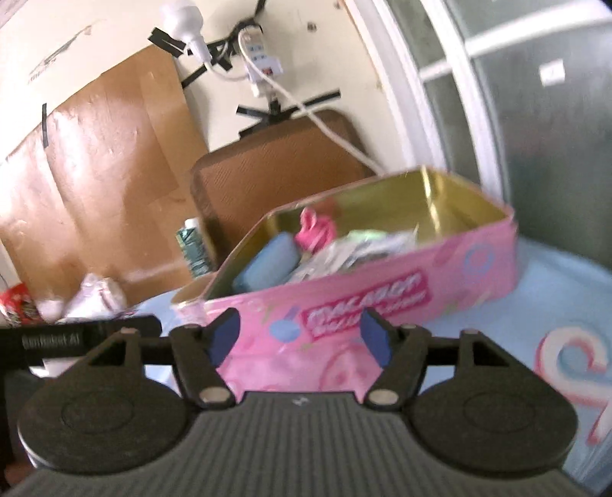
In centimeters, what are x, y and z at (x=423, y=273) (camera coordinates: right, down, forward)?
(9.1, 2.2, 19.3)

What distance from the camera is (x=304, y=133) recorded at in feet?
1.726

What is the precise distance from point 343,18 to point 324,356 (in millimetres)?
654

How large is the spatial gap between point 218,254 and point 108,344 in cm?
51.8

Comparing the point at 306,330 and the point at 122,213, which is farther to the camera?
the point at 122,213

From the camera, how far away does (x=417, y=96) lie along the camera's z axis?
0.489 meters

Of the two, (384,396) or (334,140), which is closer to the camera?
(384,396)

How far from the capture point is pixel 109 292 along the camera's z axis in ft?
1.605

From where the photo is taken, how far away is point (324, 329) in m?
0.224

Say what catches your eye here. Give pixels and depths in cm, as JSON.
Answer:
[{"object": "blue soft pack", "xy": [267, 268], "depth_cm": 33.5}, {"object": "pink tin box", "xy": [382, 291], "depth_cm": 20.2}]

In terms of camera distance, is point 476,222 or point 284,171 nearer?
point 476,222

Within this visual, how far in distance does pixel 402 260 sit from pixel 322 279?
0.060 metres

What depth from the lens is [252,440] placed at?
43 millimetres

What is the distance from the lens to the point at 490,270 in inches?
7.24

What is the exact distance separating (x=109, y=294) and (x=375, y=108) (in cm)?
68.8

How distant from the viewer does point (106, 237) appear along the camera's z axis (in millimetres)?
558

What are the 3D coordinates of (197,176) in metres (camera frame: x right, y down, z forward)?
(-0.202, -0.133, 0.533)

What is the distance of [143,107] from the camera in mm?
475
